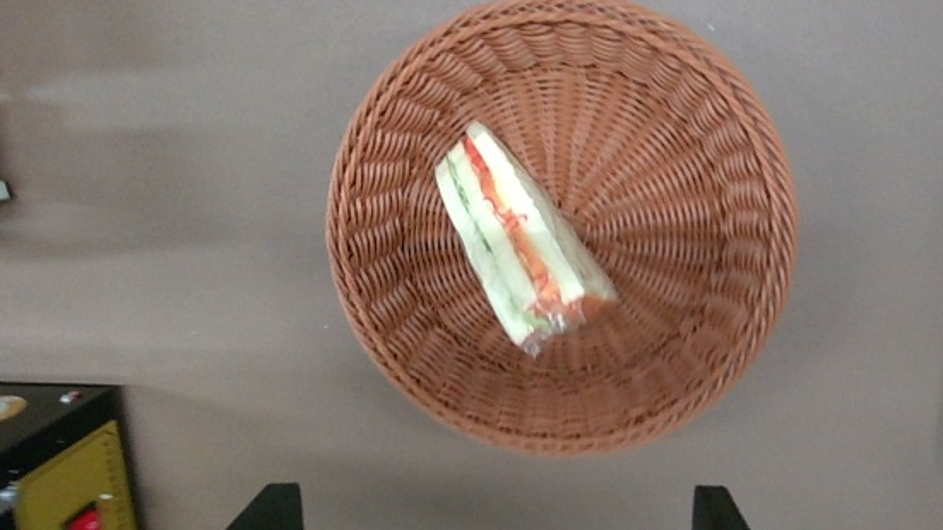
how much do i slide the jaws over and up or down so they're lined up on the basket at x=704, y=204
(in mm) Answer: 115 millimeters to the right, 57 millimeters up.
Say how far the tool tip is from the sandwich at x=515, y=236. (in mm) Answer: ~221 millimeters.
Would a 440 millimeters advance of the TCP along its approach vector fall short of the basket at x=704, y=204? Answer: No.
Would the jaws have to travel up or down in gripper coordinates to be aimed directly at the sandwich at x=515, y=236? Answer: Up.
